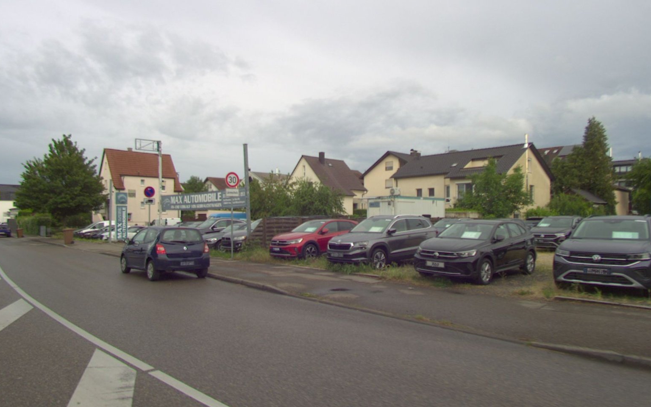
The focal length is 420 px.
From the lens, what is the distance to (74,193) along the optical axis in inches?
1428

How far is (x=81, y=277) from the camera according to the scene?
11.5 m

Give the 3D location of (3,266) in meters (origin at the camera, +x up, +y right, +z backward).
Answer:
(-2.17, -11.33, -14.37)

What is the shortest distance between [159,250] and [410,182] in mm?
39076

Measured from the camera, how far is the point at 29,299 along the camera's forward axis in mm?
7952

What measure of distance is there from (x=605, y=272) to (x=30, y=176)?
43323 mm

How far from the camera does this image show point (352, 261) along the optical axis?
12.1 meters

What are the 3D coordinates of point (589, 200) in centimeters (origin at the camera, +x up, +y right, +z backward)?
(28, 2672, -4408)

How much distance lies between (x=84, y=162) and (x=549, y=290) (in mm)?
41176

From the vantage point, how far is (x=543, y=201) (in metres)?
45.5

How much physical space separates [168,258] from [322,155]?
150ft

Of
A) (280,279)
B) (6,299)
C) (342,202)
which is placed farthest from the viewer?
(342,202)

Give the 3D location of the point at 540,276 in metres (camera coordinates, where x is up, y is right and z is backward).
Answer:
(-1.82, 5.48, -11.02)

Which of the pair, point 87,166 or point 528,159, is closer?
point 87,166

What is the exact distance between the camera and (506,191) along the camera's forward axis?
32.8 meters

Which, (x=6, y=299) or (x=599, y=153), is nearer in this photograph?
(x=6, y=299)

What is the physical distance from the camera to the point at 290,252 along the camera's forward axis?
46.7 feet

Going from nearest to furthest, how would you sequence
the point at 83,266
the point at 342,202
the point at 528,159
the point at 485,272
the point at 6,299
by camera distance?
the point at 6,299, the point at 485,272, the point at 83,266, the point at 528,159, the point at 342,202

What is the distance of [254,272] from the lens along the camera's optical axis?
39.6 ft

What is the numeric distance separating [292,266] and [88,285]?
5.80 meters

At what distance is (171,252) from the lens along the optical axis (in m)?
11.1

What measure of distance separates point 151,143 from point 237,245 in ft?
30.3

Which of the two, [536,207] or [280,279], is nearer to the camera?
[280,279]
